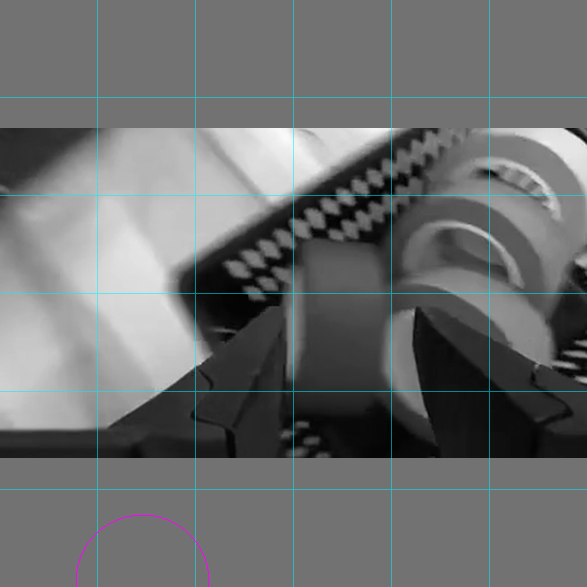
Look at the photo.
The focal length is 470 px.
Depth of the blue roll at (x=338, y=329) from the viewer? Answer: Roughly 143 millimetres from the viewpoint.
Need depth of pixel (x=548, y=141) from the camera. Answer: It's about 155 millimetres away.
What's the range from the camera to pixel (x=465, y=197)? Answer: Somewhere near 154 millimetres.
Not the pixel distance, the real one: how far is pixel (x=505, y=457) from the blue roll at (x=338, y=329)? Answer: approx 77 millimetres
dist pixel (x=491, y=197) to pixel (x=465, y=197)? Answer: Roughly 8 millimetres in a straight line.
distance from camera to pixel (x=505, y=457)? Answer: Maybe 68 millimetres.
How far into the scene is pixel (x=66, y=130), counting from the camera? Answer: The depth is 221 millimetres.
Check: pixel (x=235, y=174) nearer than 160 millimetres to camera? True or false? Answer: False
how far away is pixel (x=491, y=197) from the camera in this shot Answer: 152 millimetres from the camera.
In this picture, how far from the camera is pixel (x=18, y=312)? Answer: I'd estimate 221 millimetres.
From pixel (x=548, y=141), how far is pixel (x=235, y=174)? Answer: 138 millimetres or so.
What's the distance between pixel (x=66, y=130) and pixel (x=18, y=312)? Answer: The distance is about 87 millimetres.
